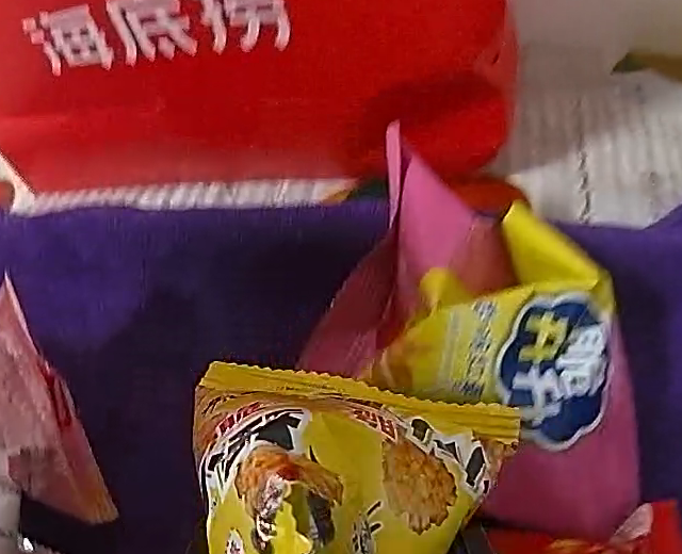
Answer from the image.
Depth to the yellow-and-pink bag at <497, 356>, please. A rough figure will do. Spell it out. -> fourteen centimetres
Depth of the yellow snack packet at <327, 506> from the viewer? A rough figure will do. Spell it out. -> eight centimetres
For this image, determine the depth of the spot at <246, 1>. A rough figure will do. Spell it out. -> nineteen centimetres
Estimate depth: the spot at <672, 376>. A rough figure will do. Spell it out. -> eighteen centimetres
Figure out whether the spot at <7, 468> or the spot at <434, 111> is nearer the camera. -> the spot at <7, 468>
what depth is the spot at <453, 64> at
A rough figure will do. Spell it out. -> twenty centimetres
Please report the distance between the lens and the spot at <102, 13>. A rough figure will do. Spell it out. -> nineteen centimetres
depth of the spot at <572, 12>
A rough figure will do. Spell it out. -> twenty-nine centimetres
